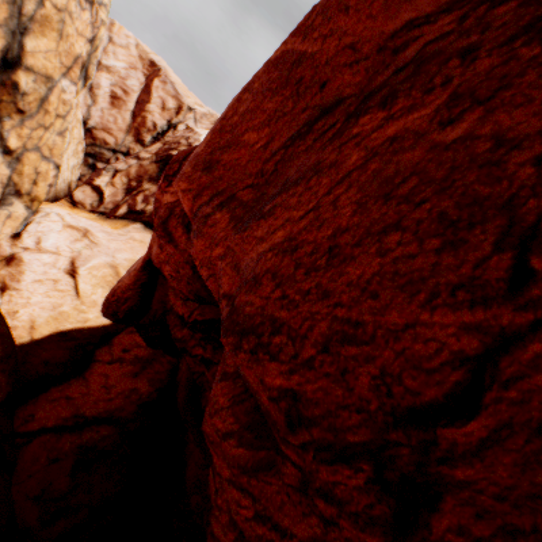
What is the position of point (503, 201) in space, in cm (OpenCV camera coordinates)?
(172, -52, 298)

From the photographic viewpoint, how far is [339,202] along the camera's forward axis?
3.99 metres

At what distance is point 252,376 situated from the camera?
14.2ft

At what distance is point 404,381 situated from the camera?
3204mm

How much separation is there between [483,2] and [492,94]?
55.4 inches

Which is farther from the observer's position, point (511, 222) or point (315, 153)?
point (315, 153)

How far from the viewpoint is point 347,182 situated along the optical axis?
404cm

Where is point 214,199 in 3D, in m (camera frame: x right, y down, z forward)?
(-0.73, -0.99, 6.05)

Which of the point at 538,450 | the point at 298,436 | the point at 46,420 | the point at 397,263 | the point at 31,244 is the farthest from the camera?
the point at 31,244

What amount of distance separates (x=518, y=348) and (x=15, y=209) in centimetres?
2439

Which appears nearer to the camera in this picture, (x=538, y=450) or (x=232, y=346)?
(x=538, y=450)

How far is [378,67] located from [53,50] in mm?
21144

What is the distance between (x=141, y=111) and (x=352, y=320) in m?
39.0

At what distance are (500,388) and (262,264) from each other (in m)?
2.42

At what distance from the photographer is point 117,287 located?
48.3ft

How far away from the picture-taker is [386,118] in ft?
13.4

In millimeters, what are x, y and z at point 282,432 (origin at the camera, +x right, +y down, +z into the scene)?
(142, 1543, 4285)

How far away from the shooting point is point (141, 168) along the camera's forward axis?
1169 inches

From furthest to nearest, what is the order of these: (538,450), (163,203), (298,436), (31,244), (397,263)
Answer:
1. (31,244)
2. (163,203)
3. (298,436)
4. (397,263)
5. (538,450)

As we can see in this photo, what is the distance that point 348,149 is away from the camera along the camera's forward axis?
13.9 ft

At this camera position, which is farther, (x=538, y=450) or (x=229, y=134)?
(x=229, y=134)

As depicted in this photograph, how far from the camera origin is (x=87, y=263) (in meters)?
23.5

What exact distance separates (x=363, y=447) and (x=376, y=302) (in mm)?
1208
